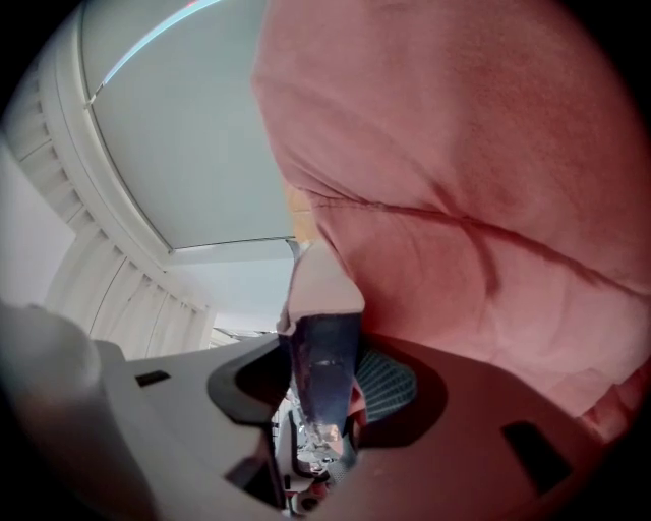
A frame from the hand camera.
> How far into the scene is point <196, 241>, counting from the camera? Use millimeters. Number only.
1237
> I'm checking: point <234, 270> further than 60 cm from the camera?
yes
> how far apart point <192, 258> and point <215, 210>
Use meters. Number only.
0.622
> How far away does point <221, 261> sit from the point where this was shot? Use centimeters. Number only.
119.3
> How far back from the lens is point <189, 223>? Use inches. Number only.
41.9
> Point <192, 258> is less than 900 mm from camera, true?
no
